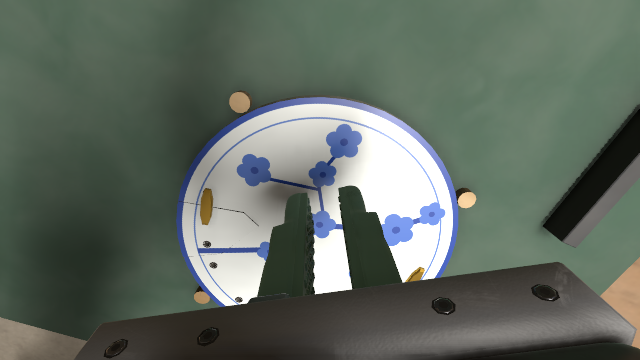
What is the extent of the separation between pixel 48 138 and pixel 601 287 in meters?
0.407

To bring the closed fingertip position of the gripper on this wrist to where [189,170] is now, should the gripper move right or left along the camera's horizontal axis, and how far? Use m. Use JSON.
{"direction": "left", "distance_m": 0.083}

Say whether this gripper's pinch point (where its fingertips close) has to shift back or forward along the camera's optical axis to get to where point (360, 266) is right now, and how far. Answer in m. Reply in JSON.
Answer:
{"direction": "back", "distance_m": 0.062}

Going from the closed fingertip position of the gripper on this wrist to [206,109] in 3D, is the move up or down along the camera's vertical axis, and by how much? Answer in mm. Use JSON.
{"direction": "up", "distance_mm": 56}

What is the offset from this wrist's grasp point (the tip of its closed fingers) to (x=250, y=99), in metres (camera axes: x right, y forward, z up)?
(-0.043, 0.021, 0.060)

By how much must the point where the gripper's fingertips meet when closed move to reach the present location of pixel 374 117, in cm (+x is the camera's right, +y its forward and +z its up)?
(2.9, 2.2, 5.0)

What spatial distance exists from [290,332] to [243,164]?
142mm

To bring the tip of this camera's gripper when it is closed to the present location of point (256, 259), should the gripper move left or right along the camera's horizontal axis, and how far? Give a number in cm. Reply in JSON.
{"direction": "left", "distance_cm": 4.7}

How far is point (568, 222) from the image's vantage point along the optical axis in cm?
20.8

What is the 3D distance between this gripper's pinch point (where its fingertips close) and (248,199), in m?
0.064

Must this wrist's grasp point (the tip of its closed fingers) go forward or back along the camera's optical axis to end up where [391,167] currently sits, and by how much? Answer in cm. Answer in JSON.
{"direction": "forward", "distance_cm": 3.4}

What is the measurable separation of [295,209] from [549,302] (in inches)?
3.88

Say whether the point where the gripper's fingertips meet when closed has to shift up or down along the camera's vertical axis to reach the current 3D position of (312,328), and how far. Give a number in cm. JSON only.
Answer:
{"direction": "down", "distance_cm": 1.7}

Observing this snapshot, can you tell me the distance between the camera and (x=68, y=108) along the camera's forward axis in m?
0.190

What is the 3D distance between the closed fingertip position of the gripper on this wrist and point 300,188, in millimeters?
43

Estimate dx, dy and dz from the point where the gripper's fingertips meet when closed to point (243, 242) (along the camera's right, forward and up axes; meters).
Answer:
(-0.055, 0.054, -0.029)

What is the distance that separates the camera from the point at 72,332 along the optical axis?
0.261 m

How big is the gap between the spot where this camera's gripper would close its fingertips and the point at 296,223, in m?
0.035

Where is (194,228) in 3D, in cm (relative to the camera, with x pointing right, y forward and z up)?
(-8.4, 21.3, -3.2)

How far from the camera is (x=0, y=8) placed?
16.9 centimetres
